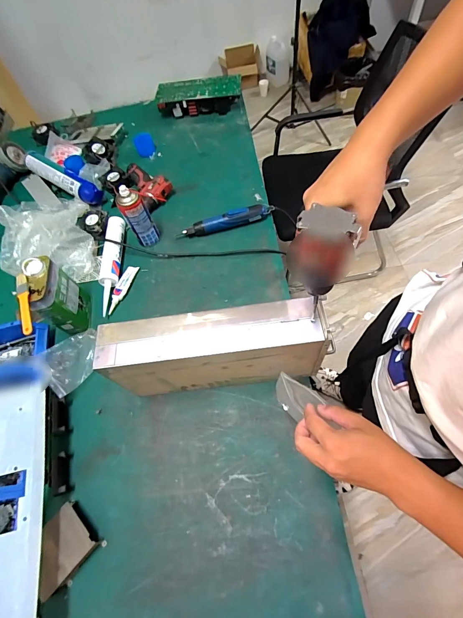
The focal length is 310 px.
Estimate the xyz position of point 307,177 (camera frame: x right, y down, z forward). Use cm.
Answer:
(31.6, -54.2, 126.5)

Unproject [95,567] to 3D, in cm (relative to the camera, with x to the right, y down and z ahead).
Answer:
(-24.4, 46.6, 55.1)

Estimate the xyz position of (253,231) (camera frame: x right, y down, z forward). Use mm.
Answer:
(62, -224, 881)

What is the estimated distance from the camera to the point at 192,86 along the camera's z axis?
1098 millimetres

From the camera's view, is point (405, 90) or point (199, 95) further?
point (199, 95)

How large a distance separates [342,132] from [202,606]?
252.0 cm

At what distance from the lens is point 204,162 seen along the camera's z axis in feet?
3.39

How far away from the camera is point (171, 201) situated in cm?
96.0

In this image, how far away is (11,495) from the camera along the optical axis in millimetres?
574

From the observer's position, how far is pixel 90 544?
54.9 centimetres

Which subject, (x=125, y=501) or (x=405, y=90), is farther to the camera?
(x=125, y=501)

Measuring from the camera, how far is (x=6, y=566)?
0.51m

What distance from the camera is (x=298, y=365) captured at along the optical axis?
22.96 inches

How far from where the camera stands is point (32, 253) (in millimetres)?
839

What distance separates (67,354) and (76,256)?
0.947 feet

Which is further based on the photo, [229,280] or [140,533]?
[229,280]

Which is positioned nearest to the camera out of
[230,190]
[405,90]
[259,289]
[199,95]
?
[405,90]

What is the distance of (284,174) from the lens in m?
1.30

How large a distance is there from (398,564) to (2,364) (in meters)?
1.37

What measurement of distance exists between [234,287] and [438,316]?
0.51 meters

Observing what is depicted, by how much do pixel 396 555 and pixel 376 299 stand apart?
1023mm

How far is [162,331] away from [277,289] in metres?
0.35

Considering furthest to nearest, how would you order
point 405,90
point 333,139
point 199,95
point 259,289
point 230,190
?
1. point 333,139
2. point 199,95
3. point 230,190
4. point 259,289
5. point 405,90
